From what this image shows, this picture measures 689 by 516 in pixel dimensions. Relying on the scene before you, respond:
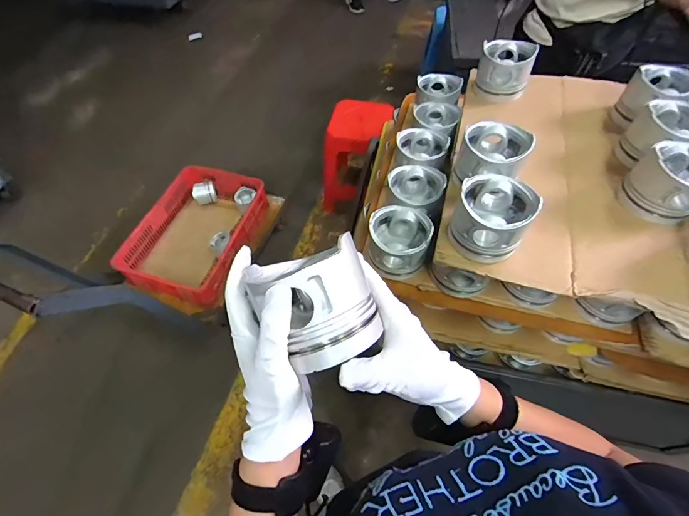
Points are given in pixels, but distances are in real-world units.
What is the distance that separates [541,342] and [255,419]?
1.854 feet

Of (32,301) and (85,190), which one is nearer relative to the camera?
(32,301)

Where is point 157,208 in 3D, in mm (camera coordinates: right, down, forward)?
(-823, -219, 1579)

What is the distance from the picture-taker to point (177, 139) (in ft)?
8.15

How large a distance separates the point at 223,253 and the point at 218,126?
1.43 meters

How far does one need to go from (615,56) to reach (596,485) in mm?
1176

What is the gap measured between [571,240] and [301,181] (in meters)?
2.37

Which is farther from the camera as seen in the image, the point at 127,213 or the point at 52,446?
the point at 127,213

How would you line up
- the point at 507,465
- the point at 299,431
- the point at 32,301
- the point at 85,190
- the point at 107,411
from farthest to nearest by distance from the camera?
the point at 85,190, the point at 107,411, the point at 32,301, the point at 299,431, the point at 507,465

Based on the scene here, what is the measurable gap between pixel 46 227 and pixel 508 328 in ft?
8.49

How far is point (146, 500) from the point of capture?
1730mm

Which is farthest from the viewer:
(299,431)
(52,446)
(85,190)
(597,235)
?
(85,190)

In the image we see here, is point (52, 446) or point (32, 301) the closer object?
point (32, 301)

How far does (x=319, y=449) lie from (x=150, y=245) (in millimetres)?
1465

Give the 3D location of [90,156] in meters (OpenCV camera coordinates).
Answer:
(-1.612, -0.643, 2.282)

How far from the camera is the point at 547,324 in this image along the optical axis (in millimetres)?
596

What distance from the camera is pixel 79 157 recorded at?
2.25 m

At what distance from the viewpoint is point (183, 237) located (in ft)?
5.30

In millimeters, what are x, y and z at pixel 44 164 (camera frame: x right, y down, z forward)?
(-1795, -562, 2153)

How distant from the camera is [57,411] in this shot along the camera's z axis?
158.6 cm

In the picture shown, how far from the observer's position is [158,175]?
251.5cm

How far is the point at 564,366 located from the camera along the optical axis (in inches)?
30.26

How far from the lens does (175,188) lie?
5.440ft
